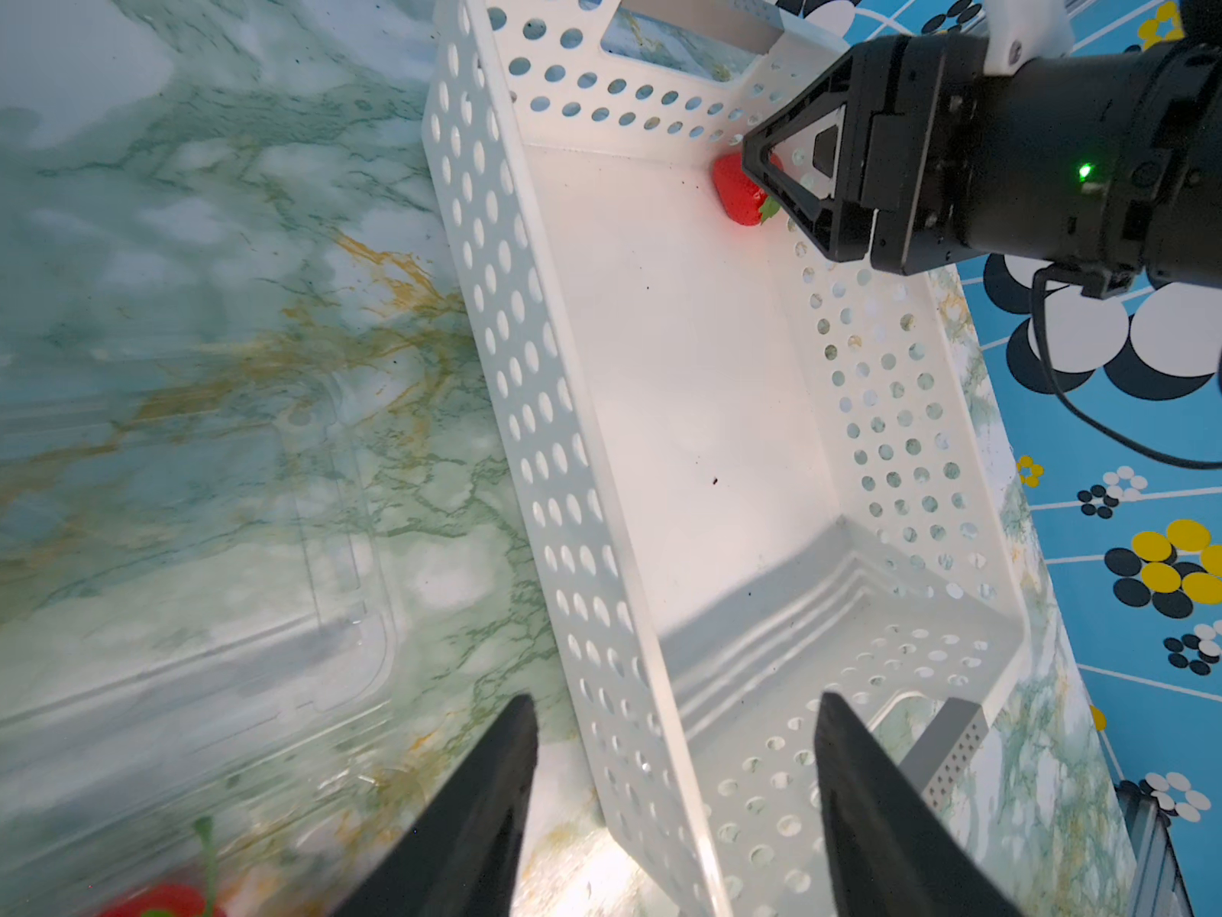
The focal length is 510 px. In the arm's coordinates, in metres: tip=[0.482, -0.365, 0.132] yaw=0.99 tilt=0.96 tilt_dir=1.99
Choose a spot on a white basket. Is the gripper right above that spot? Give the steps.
White basket: at (767, 562)
Spot straight below the gripper: (478, 665)
Error right in the image ≈ 0.145 m
Error up in the image ≈ 0.038 m
Image right, in the arm's axes = (cos(yaw), sin(yaw)) = (cos(0.99), sin(0.99)) = (0.549, 0.836)
Image up, in the arm's axes = (-sin(yaw), cos(yaw)) = (-0.836, 0.549)
Move = error right × image right + error up × image up = 0.145 × (0.549, 0.836) + 0.038 × (-0.836, 0.549) = (0.048, 0.142) m
New position = tip + move = (0.482, -0.365) + (0.048, 0.142) = (0.530, -0.223) m
Distance to move = √(0.048² + 0.142²) = 0.150 m
Lined up (within 0.02 m)? 0.150 ≥ 0.02, so no
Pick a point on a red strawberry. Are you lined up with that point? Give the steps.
Red strawberry: at (746, 202)
Spot straight below the gripper: (478, 665)
Error right in the image ≈ 0.118 m
Error up in the image ≈ 0.218 m
Image right, in the arm's axes = (cos(yaw), sin(yaw)) = (cos(0.99), sin(0.99)) = (0.549, 0.836)
Image up, in the arm's axes = (-sin(yaw), cos(yaw)) = (-0.836, 0.549)
Move = error right × image right + error up × image up = 0.118 × (0.549, 0.836) + 0.218 × (-0.836, 0.549) = (-0.117, 0.218) m
New position = tip + move = (0.482, -0.365) + (-0.117, 0.218) = (0.365, -0.147) m
Distance to move = √((-0.117)² + 0.218²) = 0.247 m
Lined up (within 0.02 m)? 0.247 ≥ 0.02, so no
